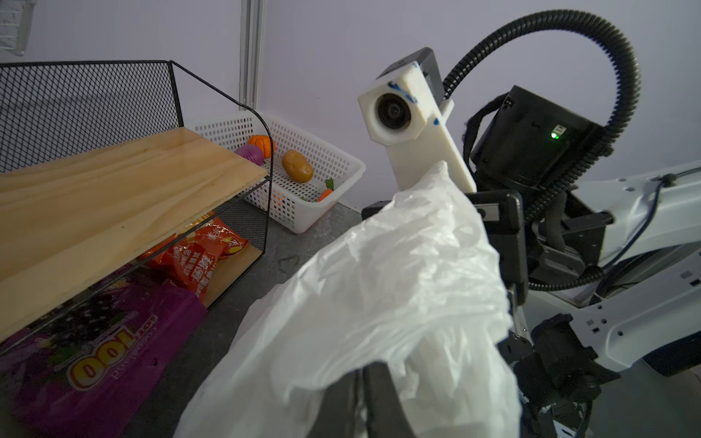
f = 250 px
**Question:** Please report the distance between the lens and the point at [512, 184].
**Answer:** about 19.0cm

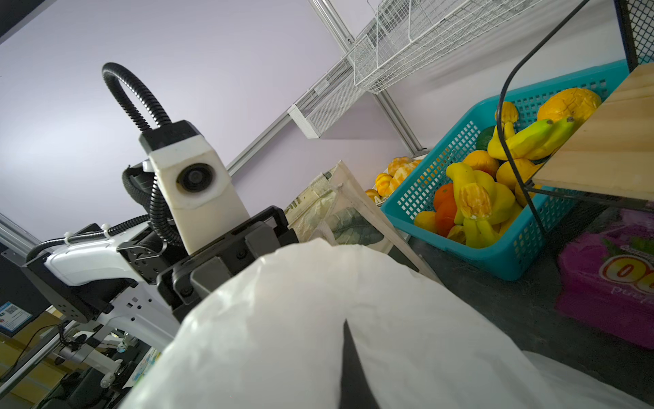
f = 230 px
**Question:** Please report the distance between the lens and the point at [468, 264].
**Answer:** about 38.3cm

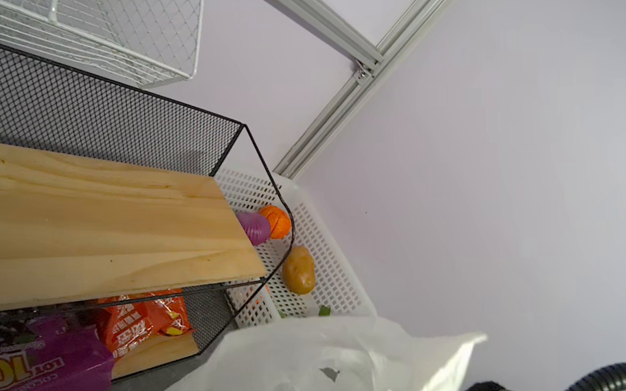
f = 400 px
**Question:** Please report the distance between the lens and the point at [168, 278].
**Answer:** about 40.9cm

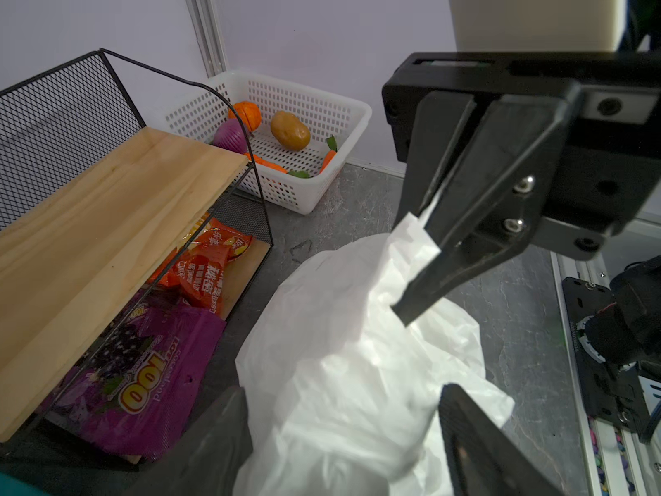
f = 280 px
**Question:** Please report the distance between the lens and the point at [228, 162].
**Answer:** about 32.7cm

